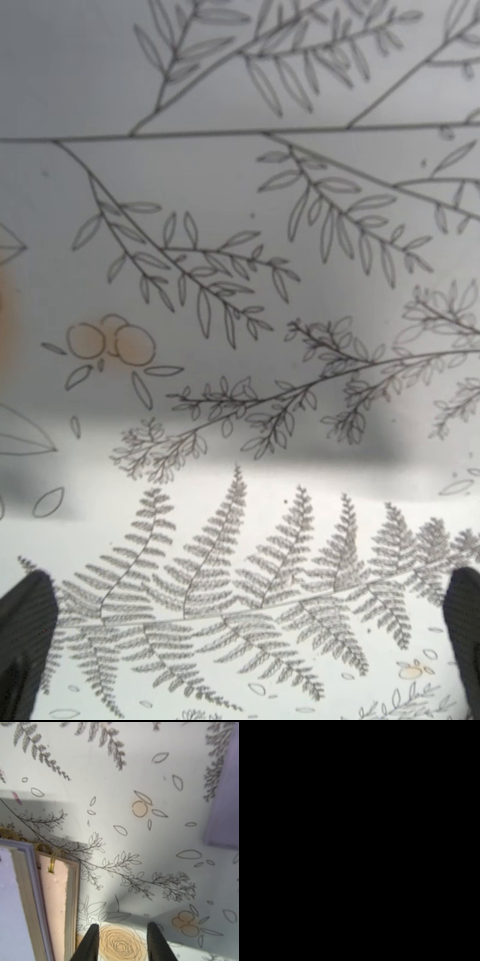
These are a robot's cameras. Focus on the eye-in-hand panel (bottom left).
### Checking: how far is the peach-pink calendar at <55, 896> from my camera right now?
91 millimeters

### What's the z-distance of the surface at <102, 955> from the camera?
115 millimeters

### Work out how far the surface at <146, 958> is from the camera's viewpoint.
103 millimeters

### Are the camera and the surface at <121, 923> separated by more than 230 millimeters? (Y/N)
N

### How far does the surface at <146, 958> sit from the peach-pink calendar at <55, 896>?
74 millimeters

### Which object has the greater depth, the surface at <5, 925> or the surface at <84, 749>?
The surface at <5, 925>

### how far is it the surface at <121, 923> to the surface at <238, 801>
90 millimeters

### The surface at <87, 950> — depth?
69 millimeters

